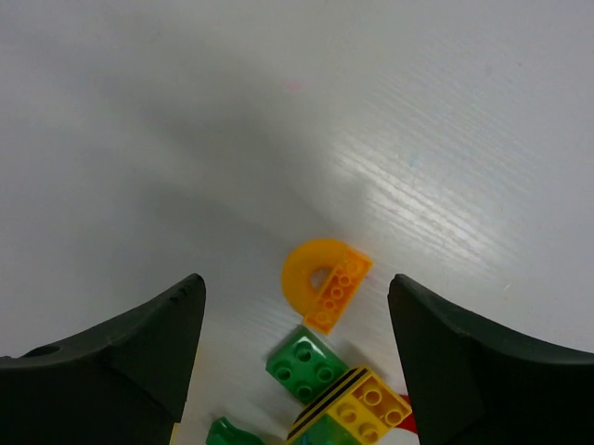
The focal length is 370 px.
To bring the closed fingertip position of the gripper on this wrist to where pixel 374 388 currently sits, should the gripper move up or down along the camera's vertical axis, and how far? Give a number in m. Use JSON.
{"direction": "down", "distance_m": 0.058}

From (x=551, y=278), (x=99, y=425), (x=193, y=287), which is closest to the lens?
(x=99, y=425)

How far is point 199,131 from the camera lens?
0.188 metres

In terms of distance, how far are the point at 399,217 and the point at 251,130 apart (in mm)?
91

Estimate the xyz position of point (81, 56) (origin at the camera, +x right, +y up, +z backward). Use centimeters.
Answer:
(-11.1, 8.5, -18.2)

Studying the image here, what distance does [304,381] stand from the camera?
0.203 meters

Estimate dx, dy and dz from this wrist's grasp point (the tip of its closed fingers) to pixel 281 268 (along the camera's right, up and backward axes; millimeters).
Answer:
(-9, -1, -52)

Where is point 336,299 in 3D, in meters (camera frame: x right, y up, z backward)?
(0.019, -0.040, -0.195)

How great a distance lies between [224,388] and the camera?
0.214m

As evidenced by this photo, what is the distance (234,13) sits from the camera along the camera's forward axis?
0.178 metres

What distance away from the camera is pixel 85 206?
7.71 inches

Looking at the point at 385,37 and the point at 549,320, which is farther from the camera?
the point at 549,320

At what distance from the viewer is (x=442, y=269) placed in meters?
0.200

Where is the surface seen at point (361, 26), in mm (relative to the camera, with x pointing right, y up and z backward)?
(30, 98, -179)

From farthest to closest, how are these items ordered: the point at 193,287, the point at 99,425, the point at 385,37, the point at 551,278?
the point at 551,278
the point at 385,37
the point at 193,287
the point at 99,425

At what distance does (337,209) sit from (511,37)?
12.1cm

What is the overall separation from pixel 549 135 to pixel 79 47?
0.244 m

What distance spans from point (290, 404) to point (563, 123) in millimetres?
215

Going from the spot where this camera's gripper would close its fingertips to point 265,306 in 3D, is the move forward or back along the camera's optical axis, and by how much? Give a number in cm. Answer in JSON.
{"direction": "forward", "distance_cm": 5.6}

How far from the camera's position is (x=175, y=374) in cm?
11.1

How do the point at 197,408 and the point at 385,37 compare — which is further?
the point at 197,408

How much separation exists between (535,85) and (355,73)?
0.092 m

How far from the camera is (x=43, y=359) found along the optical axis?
66 mm

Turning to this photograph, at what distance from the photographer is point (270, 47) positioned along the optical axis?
0.181 m

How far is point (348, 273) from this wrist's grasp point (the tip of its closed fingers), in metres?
0.051

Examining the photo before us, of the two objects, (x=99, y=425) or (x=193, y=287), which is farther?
(x=193, y=287)

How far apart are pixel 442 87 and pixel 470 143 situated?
3.2 cm
